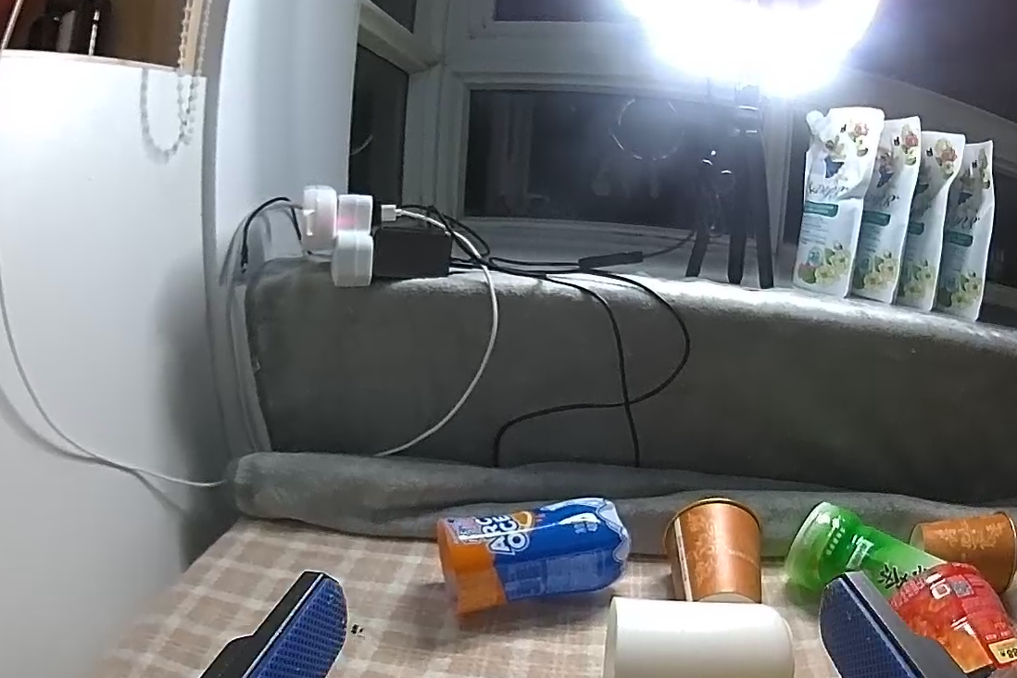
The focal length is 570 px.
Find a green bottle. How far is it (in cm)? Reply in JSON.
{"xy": [834, 541], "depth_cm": 37.0}
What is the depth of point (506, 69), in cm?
101.0
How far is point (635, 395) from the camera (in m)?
0.45
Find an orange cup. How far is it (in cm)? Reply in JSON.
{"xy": [710, 537], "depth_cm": 36.8}
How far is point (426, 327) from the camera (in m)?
0.44
